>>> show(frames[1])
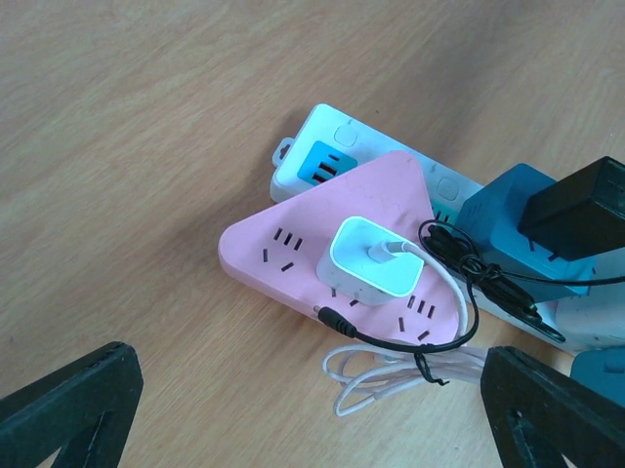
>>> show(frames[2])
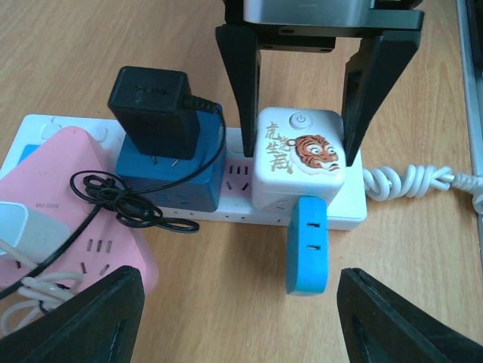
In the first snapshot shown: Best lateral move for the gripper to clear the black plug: left.
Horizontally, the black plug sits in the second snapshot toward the left.
